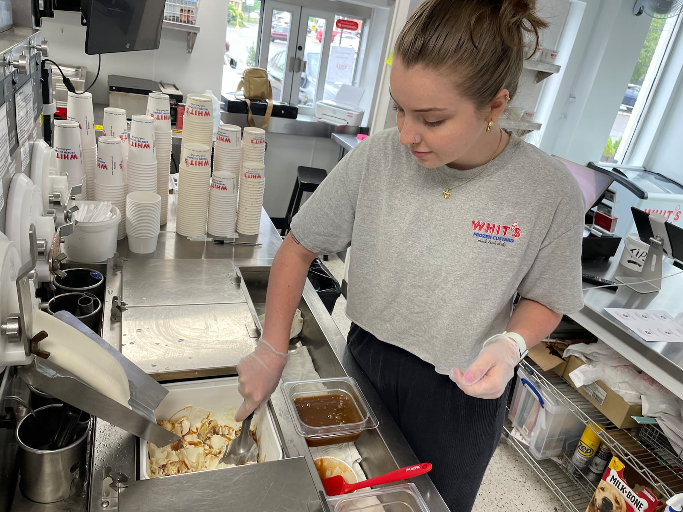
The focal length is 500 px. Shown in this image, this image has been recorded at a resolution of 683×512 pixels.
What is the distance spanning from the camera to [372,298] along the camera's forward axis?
130 cm

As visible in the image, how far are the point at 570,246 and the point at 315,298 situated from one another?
885 mm

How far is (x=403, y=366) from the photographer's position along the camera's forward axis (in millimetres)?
1336

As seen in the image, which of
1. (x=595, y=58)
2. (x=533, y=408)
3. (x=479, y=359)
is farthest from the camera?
(x=595, y=58)

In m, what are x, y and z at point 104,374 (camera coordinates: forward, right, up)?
(0.91, -0.43, -0.21)

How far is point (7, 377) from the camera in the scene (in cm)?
105

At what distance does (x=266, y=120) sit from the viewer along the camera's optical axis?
447 centimetres

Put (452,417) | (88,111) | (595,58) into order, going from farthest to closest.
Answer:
(595,58)
(88,111)
(452,417)

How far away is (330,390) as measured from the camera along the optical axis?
130cm

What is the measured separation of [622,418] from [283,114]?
3606mm

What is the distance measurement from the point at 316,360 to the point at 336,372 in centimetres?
16

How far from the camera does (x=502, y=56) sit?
102 cm

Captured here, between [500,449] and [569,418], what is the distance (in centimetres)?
44

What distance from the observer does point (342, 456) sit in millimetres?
1206

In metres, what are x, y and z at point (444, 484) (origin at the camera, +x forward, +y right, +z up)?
(1.32, 0.27, -0.60)

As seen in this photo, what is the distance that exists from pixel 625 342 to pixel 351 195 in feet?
4.59

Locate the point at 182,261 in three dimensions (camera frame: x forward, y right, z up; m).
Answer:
(1.79, -0.56, -0.02)

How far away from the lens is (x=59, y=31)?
3.78m

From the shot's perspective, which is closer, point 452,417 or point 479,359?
point 479,359

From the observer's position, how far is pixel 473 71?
3.23 feet

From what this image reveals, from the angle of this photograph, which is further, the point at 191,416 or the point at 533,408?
the point at 533,408

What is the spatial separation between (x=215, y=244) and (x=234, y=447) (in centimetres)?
103

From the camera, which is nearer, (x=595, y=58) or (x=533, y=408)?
(x=533, y=408)
